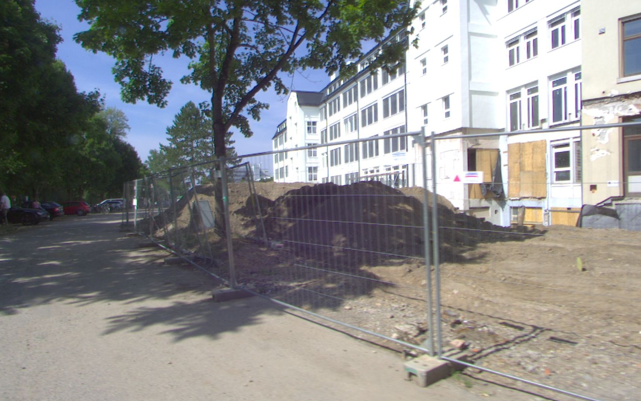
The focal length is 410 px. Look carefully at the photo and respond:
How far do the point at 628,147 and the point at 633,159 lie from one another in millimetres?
5724

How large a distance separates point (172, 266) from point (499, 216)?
28.6m

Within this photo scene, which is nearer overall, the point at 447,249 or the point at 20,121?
the point at 447,249

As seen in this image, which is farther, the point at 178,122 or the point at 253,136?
the point at 178,122

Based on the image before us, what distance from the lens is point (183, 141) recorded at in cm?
7435

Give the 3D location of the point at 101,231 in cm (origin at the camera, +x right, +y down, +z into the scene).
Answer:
(-925, 124, 1743)

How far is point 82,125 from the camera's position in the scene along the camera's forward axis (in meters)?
20.5

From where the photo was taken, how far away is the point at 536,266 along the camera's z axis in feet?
26.8

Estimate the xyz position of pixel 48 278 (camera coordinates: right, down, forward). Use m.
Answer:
(-5.05, 1.39, 7.69)

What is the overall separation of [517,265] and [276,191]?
1649 cm

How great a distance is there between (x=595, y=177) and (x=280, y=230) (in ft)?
49.6

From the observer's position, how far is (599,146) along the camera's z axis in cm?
1861

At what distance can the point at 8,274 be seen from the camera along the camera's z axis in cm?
803

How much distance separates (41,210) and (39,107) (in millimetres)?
9330

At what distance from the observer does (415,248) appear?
35.4 feet

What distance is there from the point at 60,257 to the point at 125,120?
7574cm

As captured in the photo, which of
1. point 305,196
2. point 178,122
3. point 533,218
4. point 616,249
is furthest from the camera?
point 178,122

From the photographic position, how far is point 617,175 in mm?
18172

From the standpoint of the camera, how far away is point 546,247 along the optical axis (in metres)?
10.8

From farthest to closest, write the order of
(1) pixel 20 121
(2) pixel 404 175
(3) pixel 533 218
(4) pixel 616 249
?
1. (2) pixel 404 175
2. (3) pixel 533 218
3. (1) pixel 20 121
4. (4) pixel 616 249

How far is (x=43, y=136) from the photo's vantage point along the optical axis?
765 inches

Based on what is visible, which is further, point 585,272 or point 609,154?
point 609,154

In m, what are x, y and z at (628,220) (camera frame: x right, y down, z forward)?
(13.68, 0.86, 17.86)
